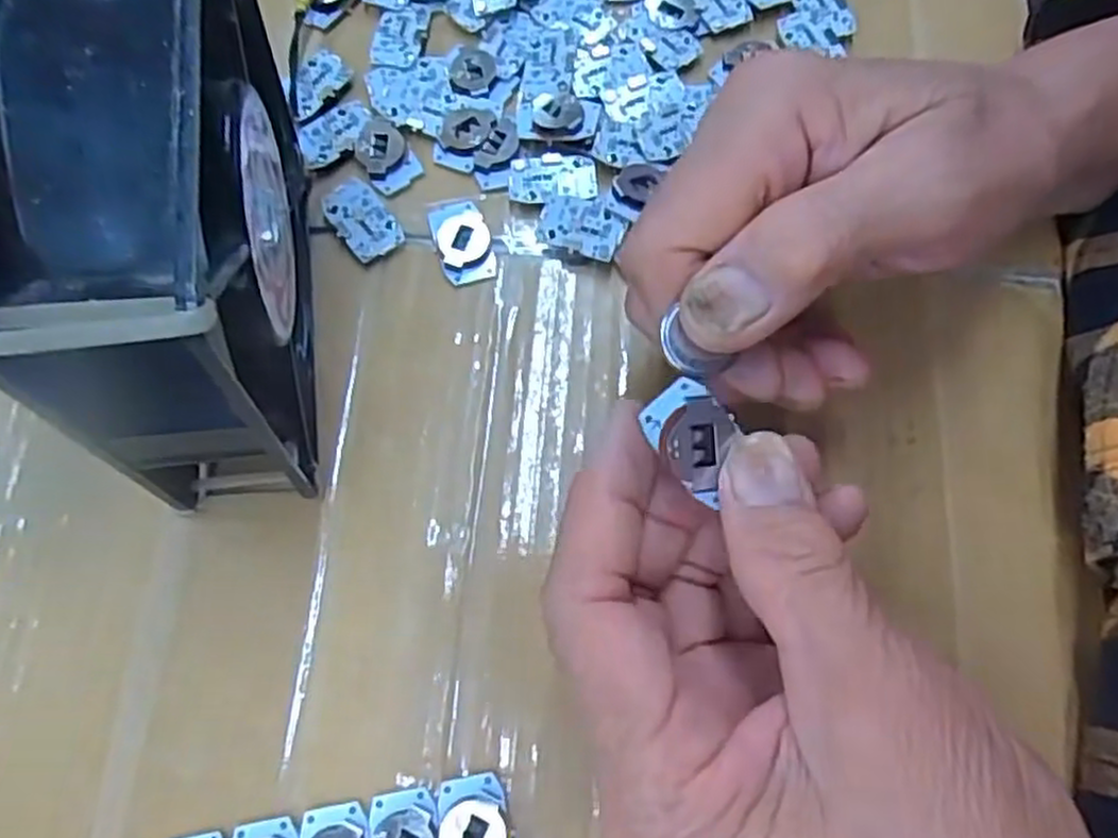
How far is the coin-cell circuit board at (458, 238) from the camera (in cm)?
26.2
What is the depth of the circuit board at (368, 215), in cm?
26.3
